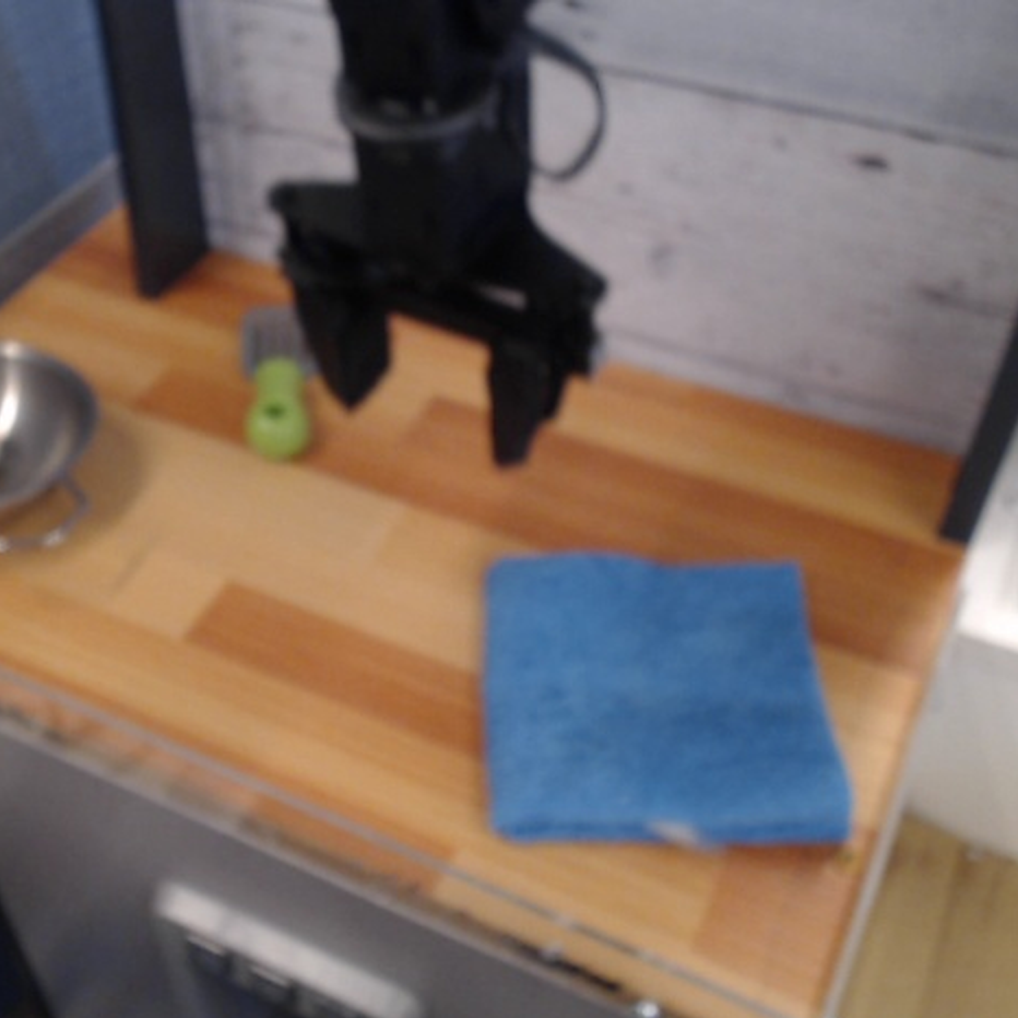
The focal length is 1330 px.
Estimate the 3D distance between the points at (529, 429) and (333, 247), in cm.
7.6
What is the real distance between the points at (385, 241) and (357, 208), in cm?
2.2
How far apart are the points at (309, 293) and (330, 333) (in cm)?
1.4
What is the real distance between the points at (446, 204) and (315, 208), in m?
0.053
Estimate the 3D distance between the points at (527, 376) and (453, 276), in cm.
3.3
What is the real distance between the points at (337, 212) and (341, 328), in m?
0.036
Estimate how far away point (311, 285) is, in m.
0.375
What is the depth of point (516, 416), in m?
0.369
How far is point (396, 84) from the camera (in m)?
0.311
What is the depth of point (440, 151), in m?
0.319
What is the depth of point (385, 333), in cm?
41.4
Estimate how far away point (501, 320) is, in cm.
35.9
